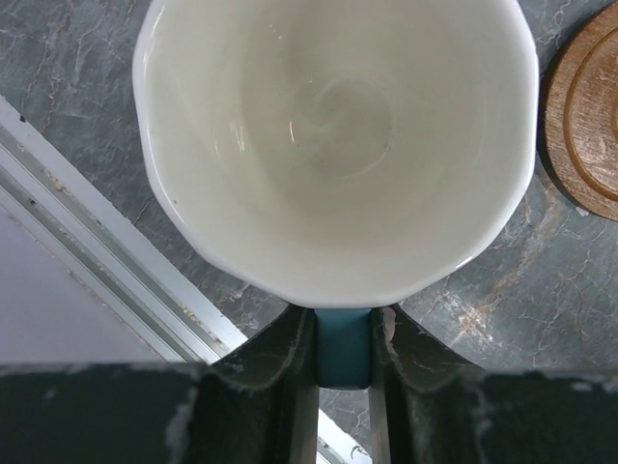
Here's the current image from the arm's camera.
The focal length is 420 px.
Prompt: Tell me the distance between the camera and the point at (x=88, y=54). (Unit: centimetres)
Response: 21.3 cm

Prompt: Tell me the distance between the camera and the point at (x=203, y=321). (Unit: centimetres)
Response: 24.1 cm

Prompt: Tell me the distance between the camera and the point at (x=128, y=212). (Unit: centimetres)
Response: 22.9 cm

